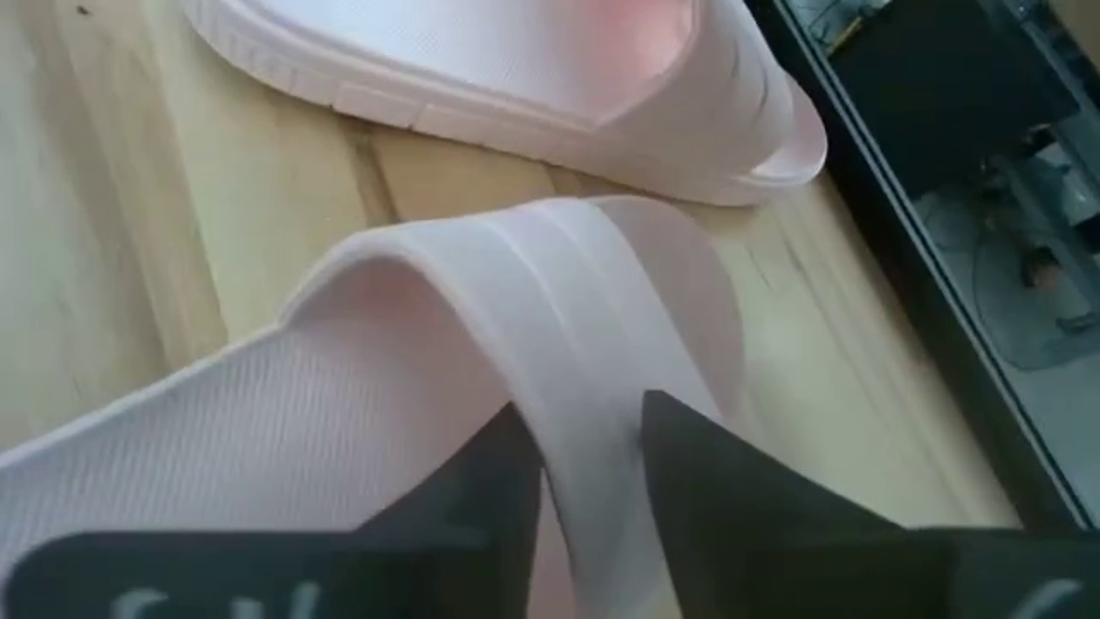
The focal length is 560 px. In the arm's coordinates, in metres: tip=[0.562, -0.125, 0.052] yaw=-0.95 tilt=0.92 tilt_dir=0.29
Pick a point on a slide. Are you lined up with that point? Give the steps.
Slide: pixel (568, 344)
Going straight down, the gripper lands at: (599, 407)
Error right in the image ≈ -0.012 m
Error up in the image ≈ 0.007 m
Image right, in the arm's axes = (cos(yaw), sin(yaw)) = (cos(-0.95), sin(-0.95)) = (0.582, -0.813)
Image up, in the arm's axes = (-sin(yaw), cos(yaw)) = (0.813, 0.582)
Move = error right * image right + error up * image up = -0.012 * (0.582, -0.813) + 0.007 * (0.813, 0.582) = (-0.001, 0.014) m
Target = tip + move = (0.562, -0.125) + (-0.001, 0.014) = (0.561, -0.111) m
Distance to move = sqrt((-0.001)^2 + 0.014^2) = 0.014 m
Lined up (within 0.02 m)? 0.014 < 0.02, so yes
